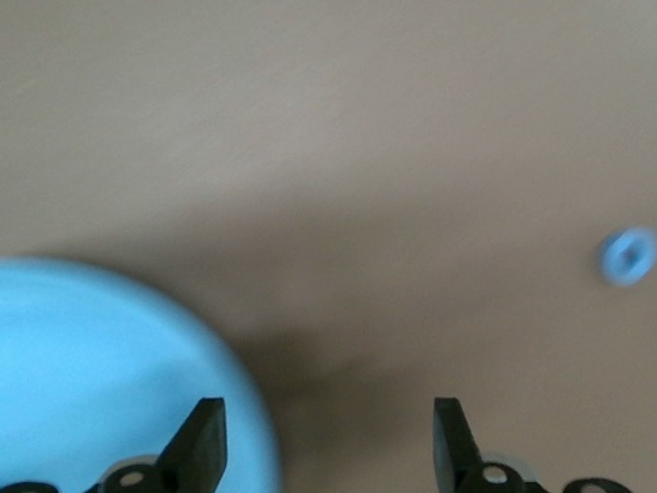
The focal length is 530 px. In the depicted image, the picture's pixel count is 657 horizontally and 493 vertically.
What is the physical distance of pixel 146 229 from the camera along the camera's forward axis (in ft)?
0.763

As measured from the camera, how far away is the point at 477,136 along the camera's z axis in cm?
24.4

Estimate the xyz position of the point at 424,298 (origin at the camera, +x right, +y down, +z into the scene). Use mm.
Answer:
(46, 25, 251)

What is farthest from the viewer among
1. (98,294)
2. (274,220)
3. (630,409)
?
(630,409)

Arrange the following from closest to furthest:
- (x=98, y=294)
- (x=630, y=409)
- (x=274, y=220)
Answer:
(x=98, y=294), (x=274, y=220), (x=630, y=409)

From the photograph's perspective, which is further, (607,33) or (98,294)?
(607,33)

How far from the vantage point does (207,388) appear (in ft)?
0.757

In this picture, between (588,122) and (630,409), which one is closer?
(588,122)

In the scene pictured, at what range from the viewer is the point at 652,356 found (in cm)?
26.9

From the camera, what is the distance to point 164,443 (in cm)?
23.9

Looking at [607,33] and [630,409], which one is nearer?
[607,33]

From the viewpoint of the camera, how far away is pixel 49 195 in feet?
0.744

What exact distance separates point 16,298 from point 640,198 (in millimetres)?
290

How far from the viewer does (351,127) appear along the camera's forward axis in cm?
23.7

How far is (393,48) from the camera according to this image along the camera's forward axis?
235mm

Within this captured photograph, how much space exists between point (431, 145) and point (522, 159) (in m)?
0.046

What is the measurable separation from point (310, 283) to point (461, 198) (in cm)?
8.2

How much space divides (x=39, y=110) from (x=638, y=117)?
278 mm

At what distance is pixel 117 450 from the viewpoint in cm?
23.7

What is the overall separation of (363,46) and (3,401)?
217 millimetres

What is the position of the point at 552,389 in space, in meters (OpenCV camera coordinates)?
(0.114, 0.073, 0.264)

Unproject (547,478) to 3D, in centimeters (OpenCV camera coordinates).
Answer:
(11.4, 12.1, 27.0)

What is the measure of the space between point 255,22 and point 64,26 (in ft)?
0.256
